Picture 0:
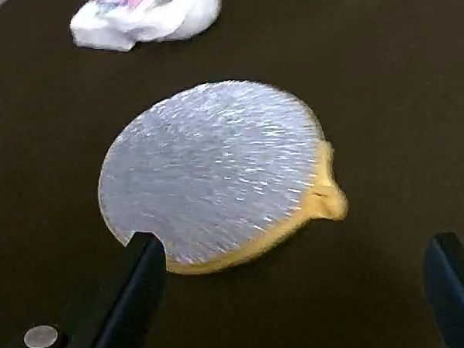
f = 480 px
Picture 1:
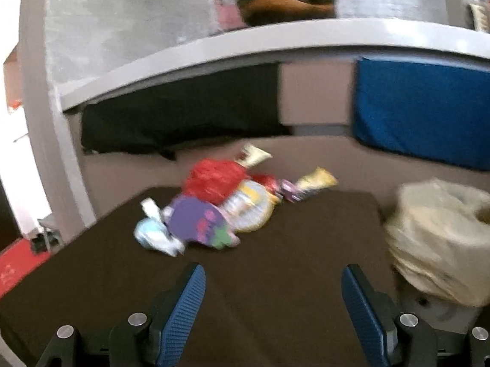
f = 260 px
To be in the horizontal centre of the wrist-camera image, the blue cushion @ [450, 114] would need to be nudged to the left.
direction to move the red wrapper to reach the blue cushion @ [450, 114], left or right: right
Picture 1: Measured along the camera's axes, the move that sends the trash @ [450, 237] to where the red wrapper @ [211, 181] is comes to 347 millimetres left, 81 millimetres up and 75 millimetres forward.
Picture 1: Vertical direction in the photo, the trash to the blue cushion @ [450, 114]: up.
